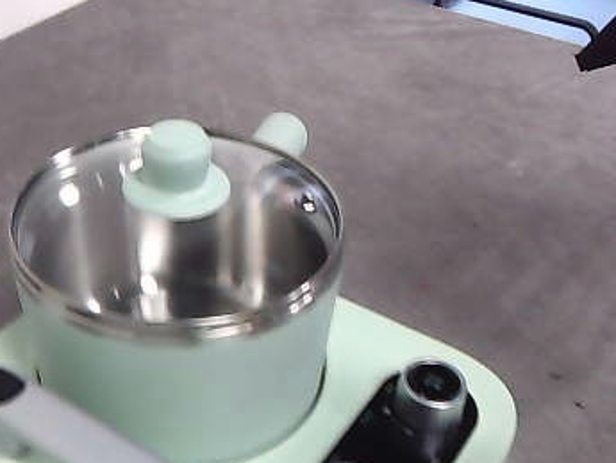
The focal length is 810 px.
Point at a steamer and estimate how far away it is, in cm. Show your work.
Position in the image: (166, 369)
Endpoints: (20, 294), (336, 294)
Apparent size = 336 - 20 = 316 px
Physical size ≈ 14.0 cm
Depth = focal length × physical size / apparent size = 810 × 14.0 / 316 = 35.9 cm
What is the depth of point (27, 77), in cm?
80.1
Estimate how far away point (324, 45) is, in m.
0.865
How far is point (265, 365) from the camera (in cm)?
35.1
